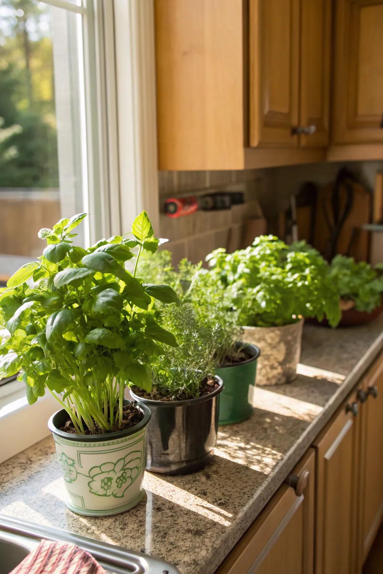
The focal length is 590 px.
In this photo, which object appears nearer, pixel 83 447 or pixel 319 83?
pixel 83 447

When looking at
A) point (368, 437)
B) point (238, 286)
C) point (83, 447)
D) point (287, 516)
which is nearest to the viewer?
point (83, 447)

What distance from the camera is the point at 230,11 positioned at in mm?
1493

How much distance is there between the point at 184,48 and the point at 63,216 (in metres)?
0.56

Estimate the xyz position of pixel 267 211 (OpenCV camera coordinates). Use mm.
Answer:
(365, -363, 2812)

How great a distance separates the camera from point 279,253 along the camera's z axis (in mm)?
1578

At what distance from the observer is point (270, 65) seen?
5.38ft

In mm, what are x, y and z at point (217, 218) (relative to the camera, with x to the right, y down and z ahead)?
(98, -260, 2213)

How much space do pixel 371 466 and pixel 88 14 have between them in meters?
1.66

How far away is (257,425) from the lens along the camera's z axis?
1.30 m

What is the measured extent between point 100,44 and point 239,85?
1.28ft

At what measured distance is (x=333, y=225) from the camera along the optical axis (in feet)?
8.98

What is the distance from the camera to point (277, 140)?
1737mm

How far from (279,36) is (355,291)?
0.88 m

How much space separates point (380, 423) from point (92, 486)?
1400mm

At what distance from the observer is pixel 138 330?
91 centimetres

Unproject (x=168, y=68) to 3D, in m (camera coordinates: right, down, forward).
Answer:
(-0.06, -0.60, 1.62)

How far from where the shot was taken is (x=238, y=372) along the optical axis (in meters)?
1.28

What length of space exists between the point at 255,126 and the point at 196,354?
758mm

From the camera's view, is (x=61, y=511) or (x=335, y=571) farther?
(x=335, y=571)

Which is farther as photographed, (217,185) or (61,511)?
(217,185)

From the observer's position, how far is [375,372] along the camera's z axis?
1893 millimetres

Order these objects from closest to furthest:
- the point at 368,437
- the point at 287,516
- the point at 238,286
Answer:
the point at 287,516 < the point at 238,286 < the point at 368,437
